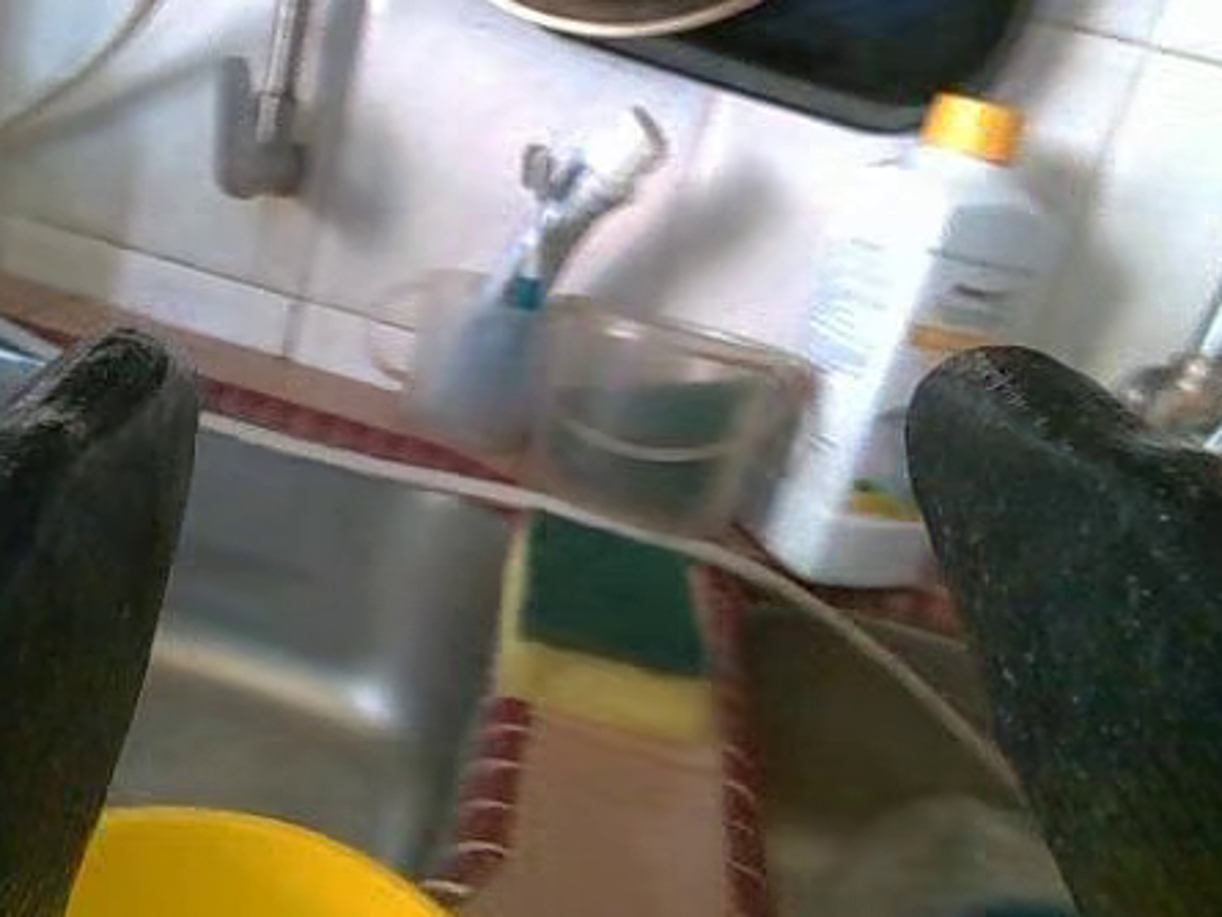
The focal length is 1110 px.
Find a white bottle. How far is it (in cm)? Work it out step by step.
Location: (943, 248)
Endpoints: (809, 578), (996, 106)
Span in the image = √((996 − 809)² + (578 − 106)²) = 508 px
Actual span ≈ 22.4 cm
Depth = focal length × actual span ÷ span in the image = 1110 × 22.4 ÷ 508 = 48.9 cm
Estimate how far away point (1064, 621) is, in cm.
7.8
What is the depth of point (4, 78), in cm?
63.2
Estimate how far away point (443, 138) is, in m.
0.594
